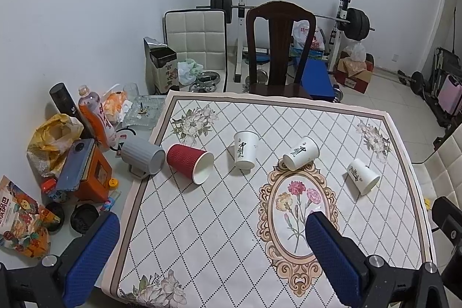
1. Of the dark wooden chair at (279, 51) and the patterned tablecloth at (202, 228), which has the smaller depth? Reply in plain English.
Comparing the dark wooden chair at (279, 51) and the patterned tablecloth at (202, 228), the smaller distance from the camera belongs to the patterned tablecloth.
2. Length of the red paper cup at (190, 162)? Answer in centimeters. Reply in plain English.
A ruler laid along the red paper cup at (190, 162) would read about 12.2 centimeters.
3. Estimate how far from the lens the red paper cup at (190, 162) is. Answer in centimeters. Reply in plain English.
The distance from the camera to the red paper cup at (190, 162) comes out to 53.5 centimeters.
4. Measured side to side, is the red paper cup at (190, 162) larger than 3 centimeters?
yes
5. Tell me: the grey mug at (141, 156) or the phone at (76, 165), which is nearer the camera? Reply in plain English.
From the camera's viewpoint, the closer of the grey mug at (141, 156) and the phone at (76, 165) is the phone.
